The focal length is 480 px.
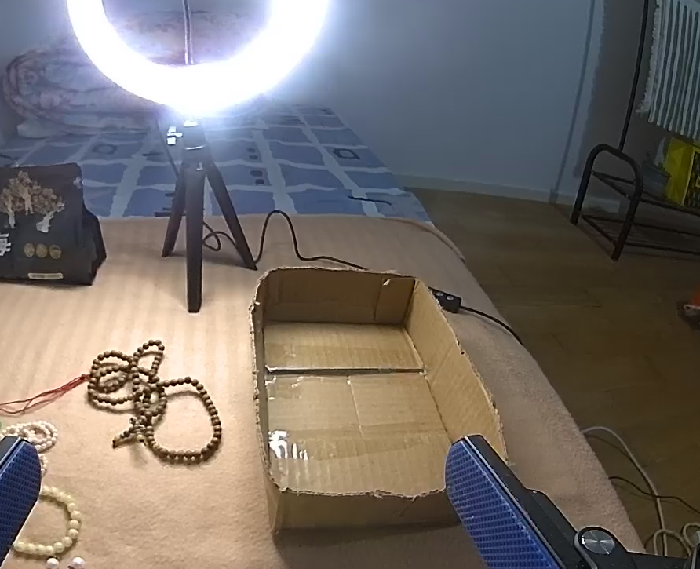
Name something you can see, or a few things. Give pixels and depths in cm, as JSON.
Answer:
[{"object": "open cardboard box", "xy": [457, 351], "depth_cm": 41.4}]

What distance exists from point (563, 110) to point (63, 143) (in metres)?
1.97

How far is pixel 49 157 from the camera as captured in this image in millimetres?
924

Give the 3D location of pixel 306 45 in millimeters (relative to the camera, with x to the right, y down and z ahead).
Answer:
(-33, -231, 427)

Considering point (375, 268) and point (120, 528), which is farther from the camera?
point (375, 268)

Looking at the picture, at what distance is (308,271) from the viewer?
48.0 cm

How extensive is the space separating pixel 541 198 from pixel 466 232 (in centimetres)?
74.4

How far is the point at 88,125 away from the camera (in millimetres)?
1083

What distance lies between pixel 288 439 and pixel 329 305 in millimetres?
170

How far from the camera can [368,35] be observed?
1620 millimetres

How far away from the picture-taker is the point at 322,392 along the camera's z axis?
0.42 metres

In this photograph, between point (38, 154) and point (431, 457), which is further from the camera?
point (38, 154)

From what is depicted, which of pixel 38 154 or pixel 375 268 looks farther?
pixel 38 154

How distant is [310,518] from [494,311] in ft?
1.33

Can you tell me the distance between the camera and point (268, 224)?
0.71 metres

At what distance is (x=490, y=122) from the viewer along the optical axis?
1.90m

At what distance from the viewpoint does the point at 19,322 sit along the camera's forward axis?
42.8 centimetres

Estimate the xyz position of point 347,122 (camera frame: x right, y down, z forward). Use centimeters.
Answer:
(0.7, -61.6, 177.7)
